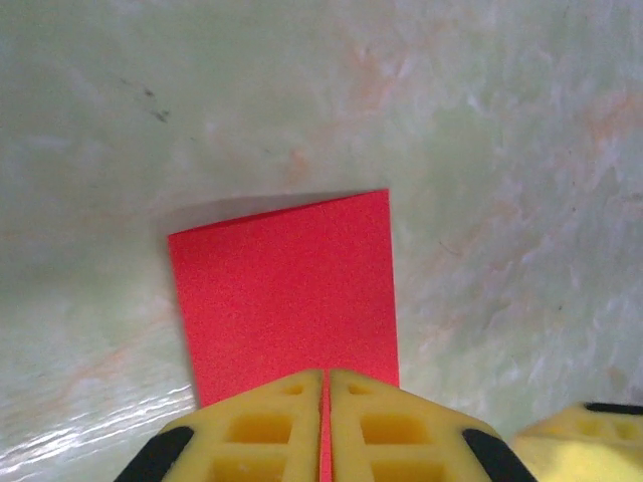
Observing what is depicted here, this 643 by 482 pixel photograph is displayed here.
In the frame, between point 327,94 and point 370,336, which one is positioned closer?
point 327,94

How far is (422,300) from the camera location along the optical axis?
0.201 metres

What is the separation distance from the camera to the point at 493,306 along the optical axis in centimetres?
23.8

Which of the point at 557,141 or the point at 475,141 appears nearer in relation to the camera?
the point at 475,141

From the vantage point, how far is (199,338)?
0.456ft

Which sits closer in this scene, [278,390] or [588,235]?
[278,390]

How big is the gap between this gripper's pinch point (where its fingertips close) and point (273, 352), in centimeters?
6.6

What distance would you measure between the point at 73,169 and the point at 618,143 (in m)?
0.356

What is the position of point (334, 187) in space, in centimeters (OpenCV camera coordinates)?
(0.5, -2.2, 16.1)

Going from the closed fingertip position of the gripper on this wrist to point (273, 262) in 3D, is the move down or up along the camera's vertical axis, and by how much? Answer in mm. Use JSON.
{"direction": "up", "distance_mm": 21}

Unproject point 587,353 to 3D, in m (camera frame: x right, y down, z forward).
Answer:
(0.222, 0.095, 0.326)

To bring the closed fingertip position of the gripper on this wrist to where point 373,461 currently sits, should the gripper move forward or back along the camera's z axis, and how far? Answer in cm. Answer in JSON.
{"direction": "back", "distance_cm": 3.8}

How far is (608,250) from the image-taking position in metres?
0.319

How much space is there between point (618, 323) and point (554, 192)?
0.610 ft

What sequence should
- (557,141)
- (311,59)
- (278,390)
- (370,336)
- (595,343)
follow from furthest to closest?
(595,343)
(557,141)
(370,336)
(311,59)
(278,390)

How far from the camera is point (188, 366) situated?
13.8 centimetres

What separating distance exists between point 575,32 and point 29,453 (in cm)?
33.5

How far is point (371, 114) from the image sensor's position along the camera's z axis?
16.5 centimetres

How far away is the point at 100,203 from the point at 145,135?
2.4 cm

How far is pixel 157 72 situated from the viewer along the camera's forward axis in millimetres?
119

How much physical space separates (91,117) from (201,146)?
3.2cm

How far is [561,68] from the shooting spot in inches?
9.43

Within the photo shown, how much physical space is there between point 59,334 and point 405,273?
14.1cm

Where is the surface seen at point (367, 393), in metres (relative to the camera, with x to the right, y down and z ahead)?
(0.009, 0.030, 0.078)

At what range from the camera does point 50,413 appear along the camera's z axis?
0.383 ft

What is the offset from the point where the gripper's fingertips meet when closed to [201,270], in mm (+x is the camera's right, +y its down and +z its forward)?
(-42, -19, 40)

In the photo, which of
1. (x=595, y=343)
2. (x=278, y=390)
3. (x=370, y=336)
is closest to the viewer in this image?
(x=278, y=390)
